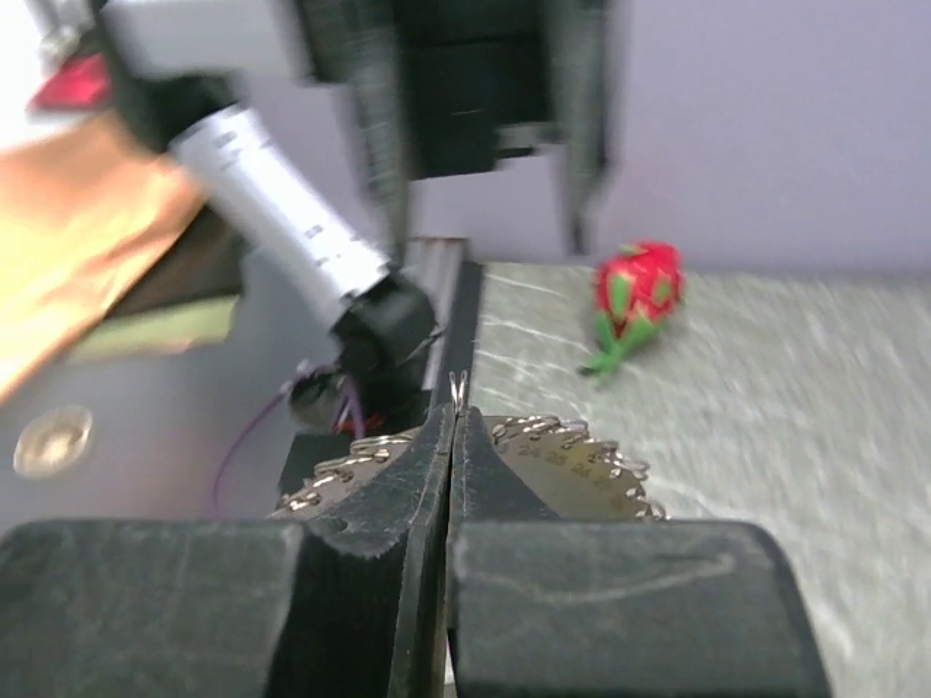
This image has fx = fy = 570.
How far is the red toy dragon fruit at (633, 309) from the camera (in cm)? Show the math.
Physical size ~ 8.0 cm
Endpoints: (595, 304), (669, 314)
Size in the image = sqrt((669 - 595)**2 + (314 - 304)**2) = 75 px
Depth = focal length * physical size / size in the image = 570 * 8.0 / 75 = 60.8 cm
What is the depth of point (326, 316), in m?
0.50
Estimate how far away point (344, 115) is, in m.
0.70
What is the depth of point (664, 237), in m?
0.77
